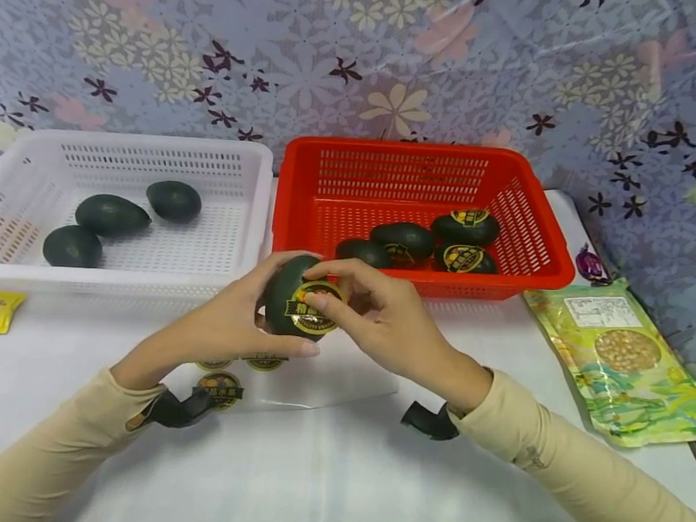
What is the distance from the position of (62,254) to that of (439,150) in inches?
21.01

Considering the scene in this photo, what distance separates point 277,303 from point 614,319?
0.424m

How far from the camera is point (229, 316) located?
34.5cm

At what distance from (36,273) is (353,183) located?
495 millimetres

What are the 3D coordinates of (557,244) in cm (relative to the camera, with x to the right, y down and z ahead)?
(25.3, -2.2, 52.3)

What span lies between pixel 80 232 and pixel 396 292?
431mm

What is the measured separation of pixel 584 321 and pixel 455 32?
1.358 ft

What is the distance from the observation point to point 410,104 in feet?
1.905

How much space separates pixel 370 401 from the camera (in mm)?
473

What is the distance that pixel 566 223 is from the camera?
0.706 meters

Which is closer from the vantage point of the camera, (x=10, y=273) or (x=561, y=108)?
(x=10, y=273)

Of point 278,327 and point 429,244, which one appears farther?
point 429,244

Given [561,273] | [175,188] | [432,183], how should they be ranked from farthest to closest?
[432,183] > [175,188] > [561,273]

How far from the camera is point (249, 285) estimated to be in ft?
1.183

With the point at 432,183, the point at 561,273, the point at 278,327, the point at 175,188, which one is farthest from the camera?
the point at 432,183

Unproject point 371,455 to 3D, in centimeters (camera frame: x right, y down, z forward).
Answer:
(2.4, 22.7, 44.3)

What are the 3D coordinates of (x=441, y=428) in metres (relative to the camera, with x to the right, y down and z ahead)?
(0.081, 0.163, 0.374)

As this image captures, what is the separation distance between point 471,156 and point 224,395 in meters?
0.500

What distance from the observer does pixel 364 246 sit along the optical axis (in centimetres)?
55.3

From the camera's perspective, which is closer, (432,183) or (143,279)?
(143,279)

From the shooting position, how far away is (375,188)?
0.740m

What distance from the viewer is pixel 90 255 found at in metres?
0.512

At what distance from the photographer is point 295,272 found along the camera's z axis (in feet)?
1.231
